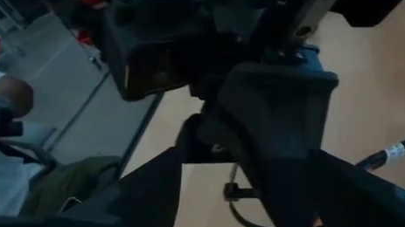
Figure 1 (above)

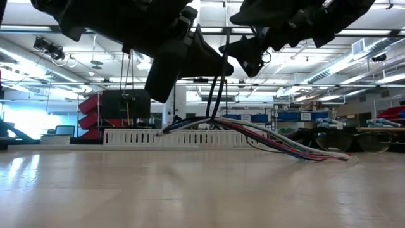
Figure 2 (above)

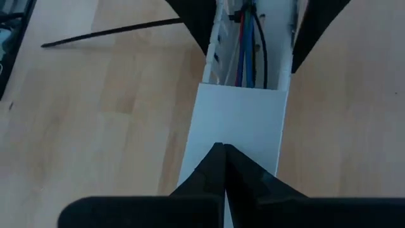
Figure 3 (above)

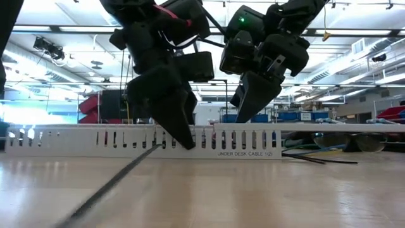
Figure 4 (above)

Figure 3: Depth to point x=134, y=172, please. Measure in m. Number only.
0.182

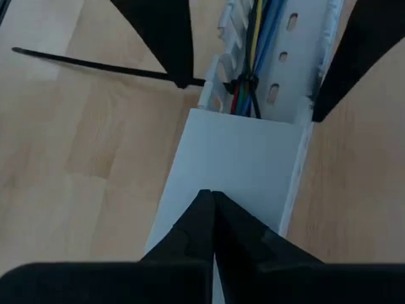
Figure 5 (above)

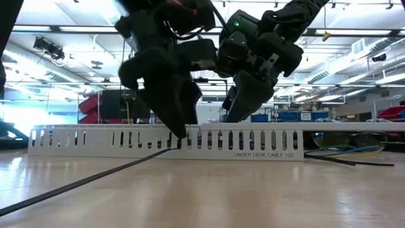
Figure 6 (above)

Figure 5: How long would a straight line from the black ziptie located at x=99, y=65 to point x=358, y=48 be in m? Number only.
0.182

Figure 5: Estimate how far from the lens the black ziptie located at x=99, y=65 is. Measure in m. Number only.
0.211

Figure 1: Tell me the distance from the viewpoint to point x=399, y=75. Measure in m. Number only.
0.312

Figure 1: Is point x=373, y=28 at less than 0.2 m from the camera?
no

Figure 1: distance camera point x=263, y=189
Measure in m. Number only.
0.141

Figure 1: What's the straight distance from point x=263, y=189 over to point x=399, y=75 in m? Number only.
0.272

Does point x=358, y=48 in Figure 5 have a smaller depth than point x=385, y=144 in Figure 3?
yes

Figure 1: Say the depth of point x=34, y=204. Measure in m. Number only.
0.803

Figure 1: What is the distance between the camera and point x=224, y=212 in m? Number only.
0.298

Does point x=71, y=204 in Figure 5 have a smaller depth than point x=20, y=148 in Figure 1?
yes

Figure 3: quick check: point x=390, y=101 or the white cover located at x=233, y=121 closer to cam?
white cover located at x=233, y=121

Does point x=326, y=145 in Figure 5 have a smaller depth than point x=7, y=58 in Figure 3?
yes

